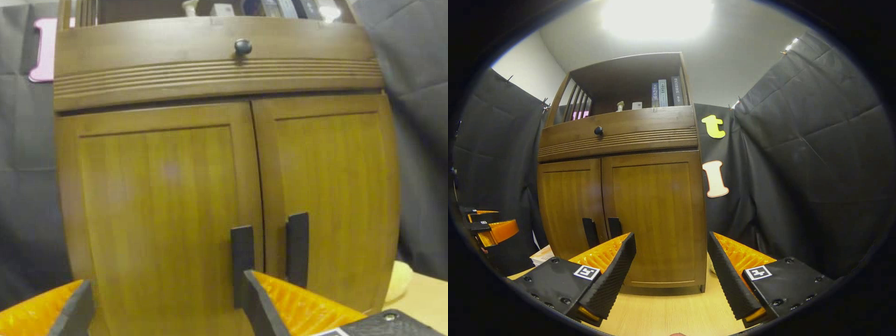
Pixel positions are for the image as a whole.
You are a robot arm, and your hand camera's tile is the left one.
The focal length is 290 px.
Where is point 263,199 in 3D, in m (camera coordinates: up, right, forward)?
(-0.022, 0.025, 0.178)

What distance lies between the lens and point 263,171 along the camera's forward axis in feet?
0.583

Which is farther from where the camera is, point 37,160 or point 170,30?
point 37,160

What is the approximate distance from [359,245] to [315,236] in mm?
50

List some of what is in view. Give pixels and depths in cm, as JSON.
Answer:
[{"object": "double-door shoe cabinet", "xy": [216, 171], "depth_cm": 16.9}]

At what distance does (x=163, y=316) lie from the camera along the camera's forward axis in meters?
0.162

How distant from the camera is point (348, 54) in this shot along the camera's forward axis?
201 mm

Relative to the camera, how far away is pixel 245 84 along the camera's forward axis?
0.574 ft

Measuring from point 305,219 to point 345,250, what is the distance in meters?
0.060

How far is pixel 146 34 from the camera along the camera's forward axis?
0.161 metres

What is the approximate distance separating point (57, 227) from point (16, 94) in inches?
10.25

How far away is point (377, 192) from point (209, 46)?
179 mm

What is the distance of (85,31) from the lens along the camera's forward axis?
5.92 inches

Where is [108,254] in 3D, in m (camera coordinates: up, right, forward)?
(-0.060, -0.066, 0.153)

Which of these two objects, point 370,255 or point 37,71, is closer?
point 370,255

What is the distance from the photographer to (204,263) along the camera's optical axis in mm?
167

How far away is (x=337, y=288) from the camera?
0.200 meters
